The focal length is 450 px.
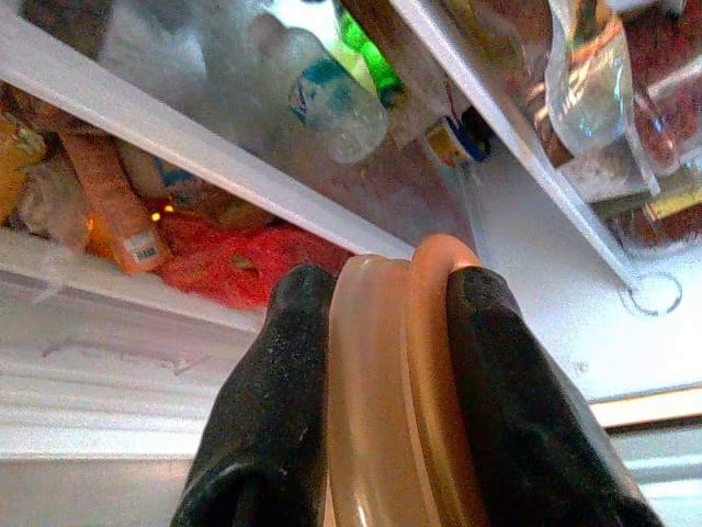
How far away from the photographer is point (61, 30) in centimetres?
20.7

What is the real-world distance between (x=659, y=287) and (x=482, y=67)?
356 millimetres

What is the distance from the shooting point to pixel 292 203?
11.62 inches

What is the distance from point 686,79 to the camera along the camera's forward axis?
9.34 inches

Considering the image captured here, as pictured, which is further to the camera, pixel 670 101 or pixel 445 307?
pixel 670 101

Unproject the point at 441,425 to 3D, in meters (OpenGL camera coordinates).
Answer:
(0.013, -0.025, -0.068)

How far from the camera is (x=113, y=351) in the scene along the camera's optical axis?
53.8 cm

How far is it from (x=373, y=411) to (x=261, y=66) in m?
0.291

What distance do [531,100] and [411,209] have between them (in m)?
0.237

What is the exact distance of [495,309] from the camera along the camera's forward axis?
0.078 m

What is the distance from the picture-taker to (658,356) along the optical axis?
16.92 inches

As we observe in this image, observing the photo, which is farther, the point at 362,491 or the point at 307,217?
the point at 307,217

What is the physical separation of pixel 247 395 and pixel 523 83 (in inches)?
7.51

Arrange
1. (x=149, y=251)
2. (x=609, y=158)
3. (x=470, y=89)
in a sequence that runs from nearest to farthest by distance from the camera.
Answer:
(x=470, y=89), (x=609, y=158), (x=149, y=251)

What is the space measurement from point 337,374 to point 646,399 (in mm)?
469

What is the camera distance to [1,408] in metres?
0.470

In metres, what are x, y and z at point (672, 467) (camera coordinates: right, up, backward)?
(0.296, -0.191, -0.411)

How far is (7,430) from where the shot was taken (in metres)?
0.467

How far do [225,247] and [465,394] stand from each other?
13.94 inches

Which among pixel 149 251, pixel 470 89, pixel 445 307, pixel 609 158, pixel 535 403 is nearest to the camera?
pixel 535 403

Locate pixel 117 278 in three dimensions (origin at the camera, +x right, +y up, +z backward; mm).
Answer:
(-198, -14, -371)

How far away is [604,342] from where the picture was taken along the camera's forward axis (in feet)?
1.505

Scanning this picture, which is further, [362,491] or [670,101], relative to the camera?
[670,101]
